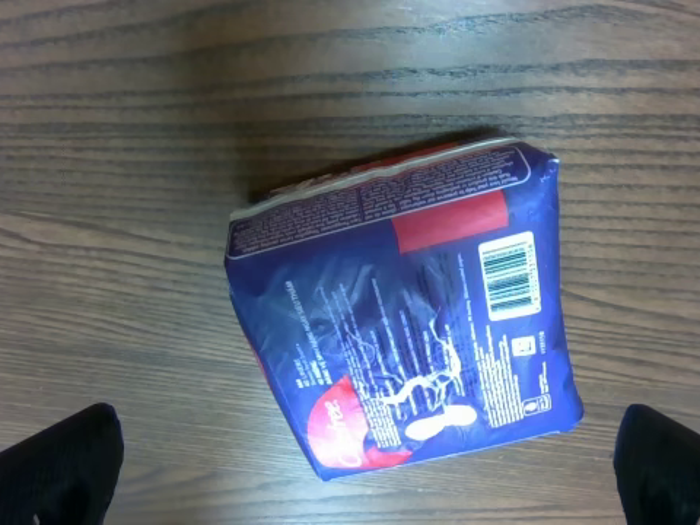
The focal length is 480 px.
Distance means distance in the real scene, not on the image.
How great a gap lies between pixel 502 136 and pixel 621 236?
0.079 m

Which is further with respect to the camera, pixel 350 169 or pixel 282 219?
pixel 350 169

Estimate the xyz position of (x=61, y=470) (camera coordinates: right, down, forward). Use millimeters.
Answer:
(-45, 32, 74)

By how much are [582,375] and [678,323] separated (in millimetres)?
55

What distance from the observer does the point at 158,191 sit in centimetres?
21.1

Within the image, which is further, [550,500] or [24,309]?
[550,500]

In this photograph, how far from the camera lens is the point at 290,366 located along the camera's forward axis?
18.4 centimetres

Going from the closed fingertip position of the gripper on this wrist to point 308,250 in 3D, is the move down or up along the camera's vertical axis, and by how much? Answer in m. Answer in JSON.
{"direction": "up", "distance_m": 0.038}

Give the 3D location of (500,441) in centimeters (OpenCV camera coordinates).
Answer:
(6.5, 7.7, 20.3)

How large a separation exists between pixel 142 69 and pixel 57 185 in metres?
0.067

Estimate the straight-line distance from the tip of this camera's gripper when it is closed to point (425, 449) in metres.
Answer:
0.124

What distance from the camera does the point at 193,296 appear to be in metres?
0.236

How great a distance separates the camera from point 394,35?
0.590 ft

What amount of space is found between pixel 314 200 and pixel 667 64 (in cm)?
14.9

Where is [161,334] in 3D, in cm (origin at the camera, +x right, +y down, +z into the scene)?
(-9.8, 3.7, 24.7)

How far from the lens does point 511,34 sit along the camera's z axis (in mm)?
179

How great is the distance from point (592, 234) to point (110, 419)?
0.209 m

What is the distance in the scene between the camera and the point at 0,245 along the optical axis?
224 mm

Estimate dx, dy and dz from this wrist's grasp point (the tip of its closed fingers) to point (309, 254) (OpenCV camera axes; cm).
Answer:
(-1.4, -3.7, 6.7)

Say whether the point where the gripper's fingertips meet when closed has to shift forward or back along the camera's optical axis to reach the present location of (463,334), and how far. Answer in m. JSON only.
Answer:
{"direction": "forward", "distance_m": 0.078}

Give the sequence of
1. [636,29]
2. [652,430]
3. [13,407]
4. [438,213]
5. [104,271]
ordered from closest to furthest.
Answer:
1. [652,430]
2. [438,213]
3. [636,29]
4. [104,271]
5. [13,407]

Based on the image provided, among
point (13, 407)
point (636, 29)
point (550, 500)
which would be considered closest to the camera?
point (636, 29)

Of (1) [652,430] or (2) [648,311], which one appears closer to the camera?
(1) [652,430]

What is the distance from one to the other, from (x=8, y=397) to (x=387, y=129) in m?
0.257

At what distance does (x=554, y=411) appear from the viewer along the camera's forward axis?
19.5 cm

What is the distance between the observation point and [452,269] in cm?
16.1

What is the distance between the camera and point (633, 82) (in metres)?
0.186
